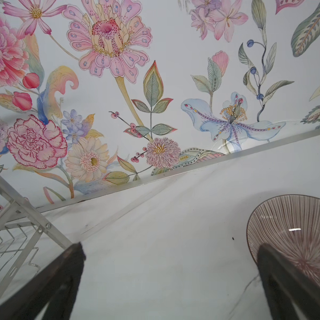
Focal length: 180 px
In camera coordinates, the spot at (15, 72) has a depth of three hundred sixty-four millimetres.
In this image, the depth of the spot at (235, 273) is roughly two hundred thirty-seven millimetres.
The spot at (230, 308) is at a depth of two hundred fourteen millimetres.
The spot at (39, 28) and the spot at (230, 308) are four hundred ninety-eight millimetres apart.
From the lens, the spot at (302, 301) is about sixty-four millimetres away.
